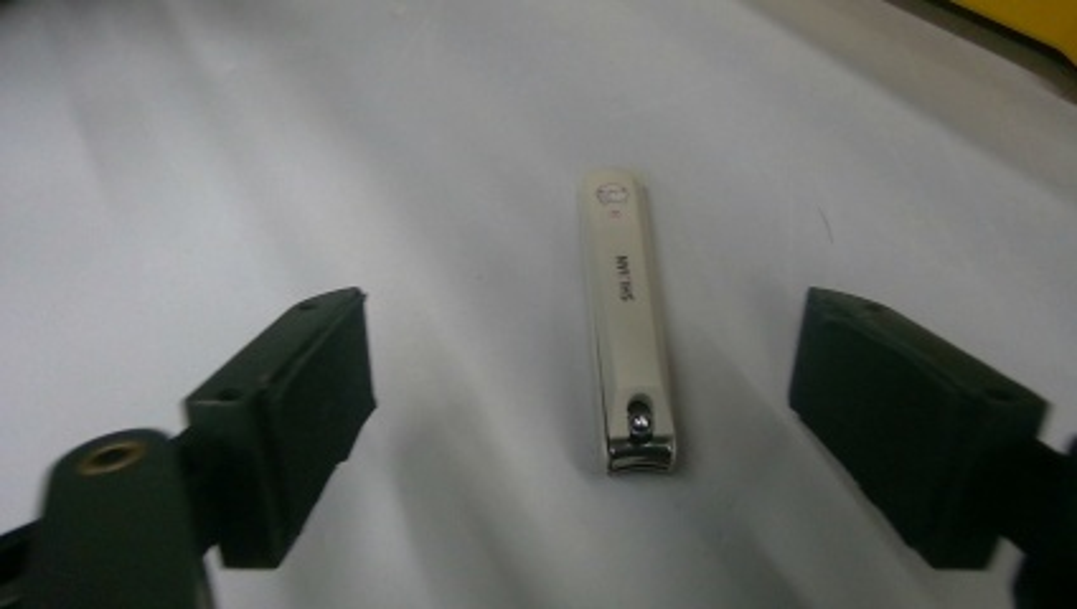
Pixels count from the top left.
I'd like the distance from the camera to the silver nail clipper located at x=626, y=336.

11cm

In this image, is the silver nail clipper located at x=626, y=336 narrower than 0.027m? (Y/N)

Y

